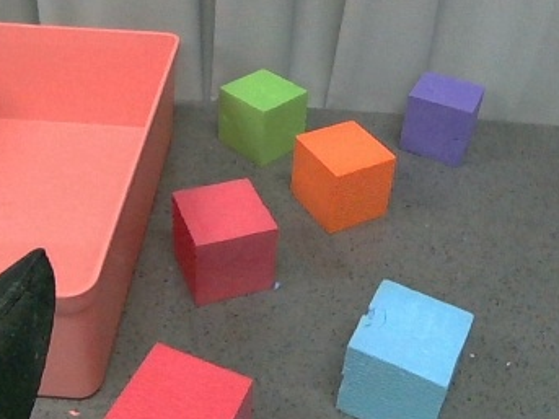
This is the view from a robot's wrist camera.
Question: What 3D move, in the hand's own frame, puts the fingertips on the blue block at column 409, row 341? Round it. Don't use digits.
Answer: Right: three inches, down: eight inches and forward: seven inches.

